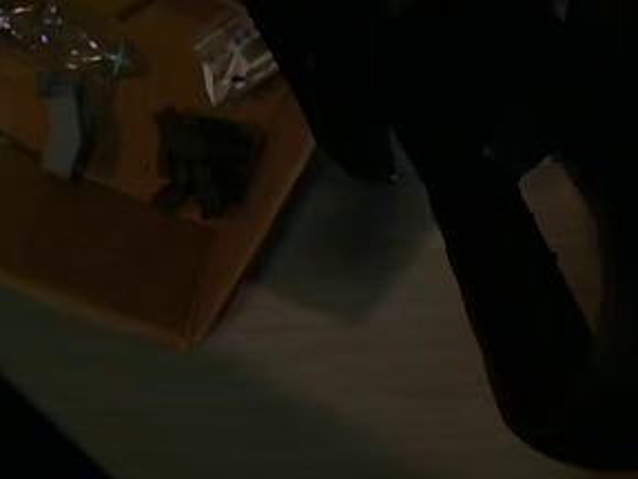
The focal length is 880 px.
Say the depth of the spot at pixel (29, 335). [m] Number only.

0.884

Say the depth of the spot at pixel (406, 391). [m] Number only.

0.901

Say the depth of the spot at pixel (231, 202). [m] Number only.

0.722

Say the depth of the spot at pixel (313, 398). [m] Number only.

0.911

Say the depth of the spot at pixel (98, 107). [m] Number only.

0.738

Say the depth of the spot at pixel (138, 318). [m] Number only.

0.685

